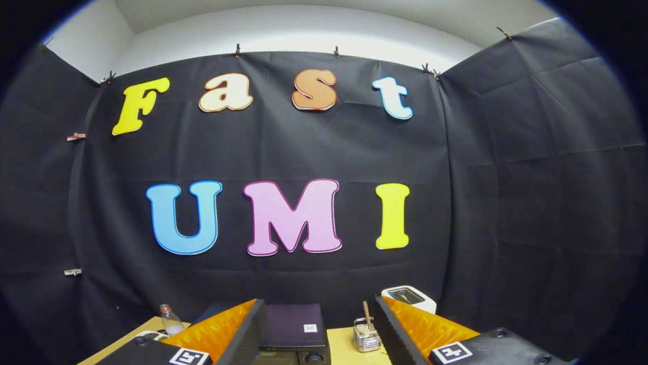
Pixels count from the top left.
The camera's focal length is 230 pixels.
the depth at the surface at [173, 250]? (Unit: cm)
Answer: 75.9
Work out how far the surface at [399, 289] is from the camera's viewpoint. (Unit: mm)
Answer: 672
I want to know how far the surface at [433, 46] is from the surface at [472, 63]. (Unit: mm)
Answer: 482
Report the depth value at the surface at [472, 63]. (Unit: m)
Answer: 0.997
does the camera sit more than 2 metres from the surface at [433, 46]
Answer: No.
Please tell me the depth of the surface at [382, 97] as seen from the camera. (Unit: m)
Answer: 1.079
